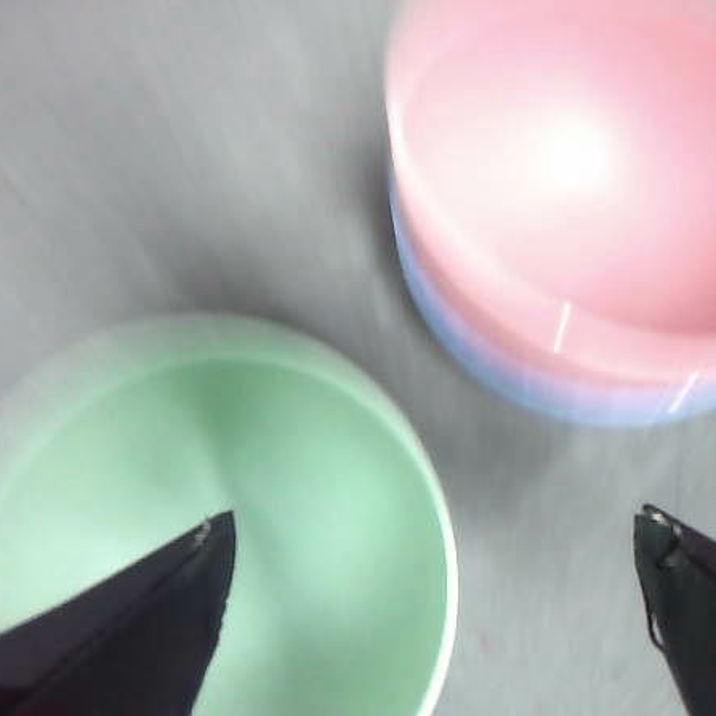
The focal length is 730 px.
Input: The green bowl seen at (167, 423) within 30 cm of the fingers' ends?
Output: Yes.
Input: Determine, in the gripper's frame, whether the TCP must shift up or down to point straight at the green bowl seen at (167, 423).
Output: Down.
